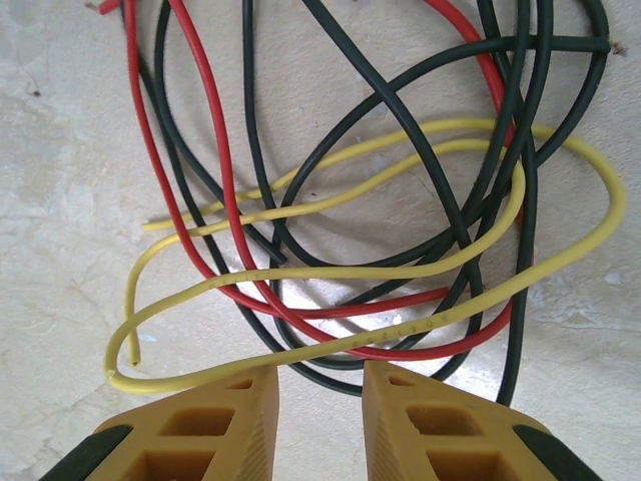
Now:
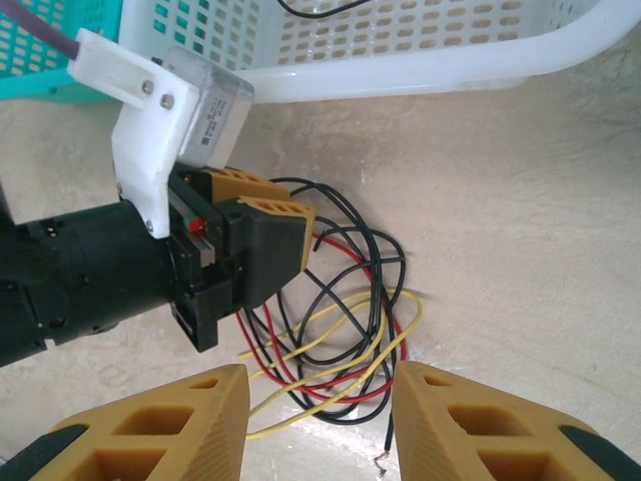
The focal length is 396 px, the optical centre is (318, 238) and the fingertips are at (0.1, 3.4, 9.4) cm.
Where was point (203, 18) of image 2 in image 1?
out of view
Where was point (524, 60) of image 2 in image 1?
out of view
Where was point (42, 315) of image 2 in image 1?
out of view
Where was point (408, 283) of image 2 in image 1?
[597, 114]
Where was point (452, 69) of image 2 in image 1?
out of view
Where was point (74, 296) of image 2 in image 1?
out of view
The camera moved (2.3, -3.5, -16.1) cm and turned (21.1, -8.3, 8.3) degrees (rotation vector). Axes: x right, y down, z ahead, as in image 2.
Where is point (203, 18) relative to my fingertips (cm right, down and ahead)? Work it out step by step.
Same point in image 1: out of view, so can't triangulate
Depth ≈ 27.0 cm
Right of the camera = (x - centre x) × depth / focal length = (203 - 318) × 27.0 / 396 = -7.8 cm
Down from the camera = (y - centre y) × depth / focal length = (18 - 238) × 27.0 / 396 = -15.0 cm
Offset = (right, down, depth) - fingertips = (-7.8, -15.0, 27.0) - (0.1, 3.4, 9.4) = (-7.9, -18.4, 17.6) cm
Would the fingertips close on that exact spot? no
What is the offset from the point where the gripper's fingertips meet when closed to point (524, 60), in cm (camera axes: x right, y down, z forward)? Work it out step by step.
Same point in image 1: out of view, so can't triangulate
Depth ≈ 14.0 cm
Right of the camera = (x - centre x) × depth / focal length = (524 - 318) × 14.0 / 396 = 7.3 cm
Down from the camera = (y - centre y) × depth / focal length = (60 - 238) × 14.0 / 396 = -6.3 cm
Offset = (right, down, depth) - fingertips = (7.3, -6.3, 14.0) - (0.1, 3.4, 9.4) = (7.2, -9.7, 4.6) cm
Would the fingertips close on that exact spot? no
